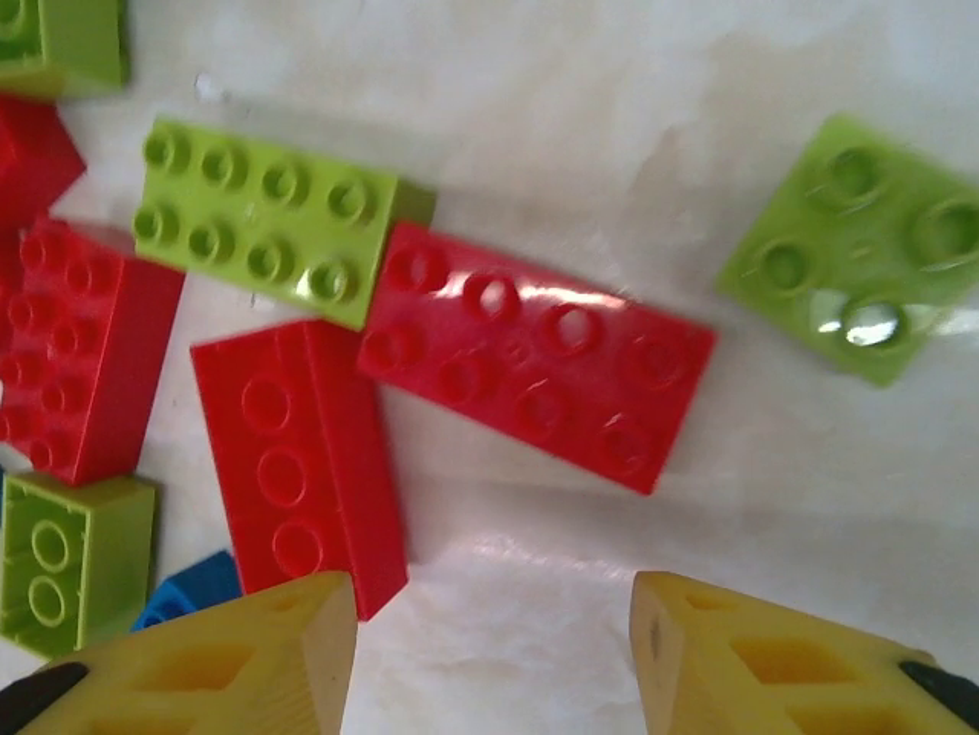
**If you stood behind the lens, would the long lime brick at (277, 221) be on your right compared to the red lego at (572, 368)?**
No.

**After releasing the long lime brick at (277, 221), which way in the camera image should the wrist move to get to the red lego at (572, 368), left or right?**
Right.

